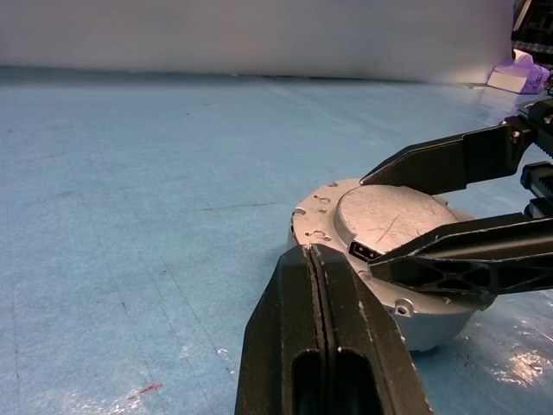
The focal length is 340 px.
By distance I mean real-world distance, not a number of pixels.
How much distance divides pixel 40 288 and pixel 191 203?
9.4 cm

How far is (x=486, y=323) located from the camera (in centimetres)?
16.5

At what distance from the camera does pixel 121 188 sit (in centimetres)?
22.3

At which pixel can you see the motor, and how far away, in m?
(380, 251), 0.124 m

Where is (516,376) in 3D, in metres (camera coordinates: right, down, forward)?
(0.100, 0.070, 0.142)

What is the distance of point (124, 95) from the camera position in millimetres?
377

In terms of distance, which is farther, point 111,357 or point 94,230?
point 94,230

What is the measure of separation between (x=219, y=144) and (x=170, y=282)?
168mm

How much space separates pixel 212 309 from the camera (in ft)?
0.493

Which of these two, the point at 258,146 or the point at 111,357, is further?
the point at 258,146

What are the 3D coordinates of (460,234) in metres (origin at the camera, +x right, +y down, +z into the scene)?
(0.058, 0.008, 0.107)

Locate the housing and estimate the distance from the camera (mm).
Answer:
(423,324), 119 mm

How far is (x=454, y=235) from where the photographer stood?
0.108 m

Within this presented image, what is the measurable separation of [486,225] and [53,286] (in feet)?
0.566

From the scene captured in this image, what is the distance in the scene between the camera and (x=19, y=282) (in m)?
0.147

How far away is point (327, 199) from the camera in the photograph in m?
0.160

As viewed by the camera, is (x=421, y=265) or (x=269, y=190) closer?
(x=421, y=265)

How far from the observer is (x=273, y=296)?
2.95 inches

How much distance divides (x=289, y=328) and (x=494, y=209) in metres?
0.261
